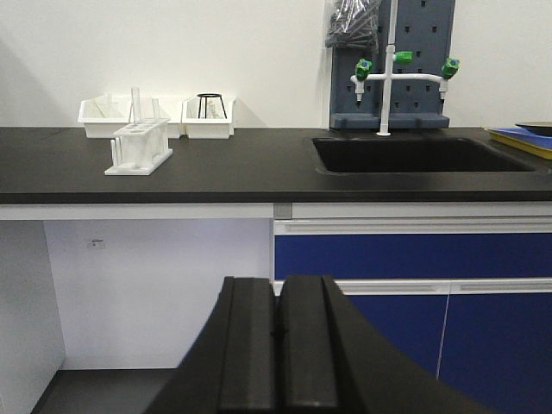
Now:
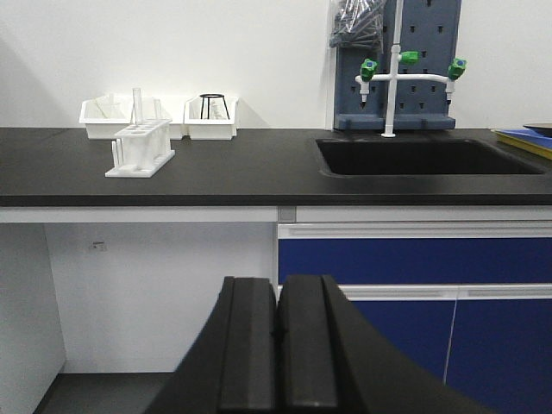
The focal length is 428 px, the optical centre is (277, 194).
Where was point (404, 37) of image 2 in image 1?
[398, 37]
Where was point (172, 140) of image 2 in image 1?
[170, 138]
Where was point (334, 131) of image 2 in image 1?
[330, 130]
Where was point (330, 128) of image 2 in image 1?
[326, 127]
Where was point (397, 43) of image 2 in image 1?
[391, 43]
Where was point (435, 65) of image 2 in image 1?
[429, 64]
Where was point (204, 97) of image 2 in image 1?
[202, 97]
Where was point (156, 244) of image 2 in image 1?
[154, 242]
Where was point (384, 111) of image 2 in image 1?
[379, 110]
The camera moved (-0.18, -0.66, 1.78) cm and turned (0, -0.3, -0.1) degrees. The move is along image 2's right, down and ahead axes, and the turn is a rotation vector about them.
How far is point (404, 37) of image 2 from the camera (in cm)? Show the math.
Same point in image 1: (398, 37)
Lens distortion: small
Without the rotation = (398, 37) rotated by (0, 0.3, 0.1) degrees = (401, 37)
Disparity in x = 401 − 404 = -3 px, too small to triangulate
Estimated depth ≈ 144.9 cm
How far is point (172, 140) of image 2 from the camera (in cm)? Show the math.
Same point in image 1: (170, 138)
Lens distortion: small
Without the rotation = (170, 138) rotated by (0, 0.3, 0.1) degrees = (172, 138)
Disparity in y = 138 − 140 = -2 px, too small to triangulate
Estimated depth ≈ 135.4 cm
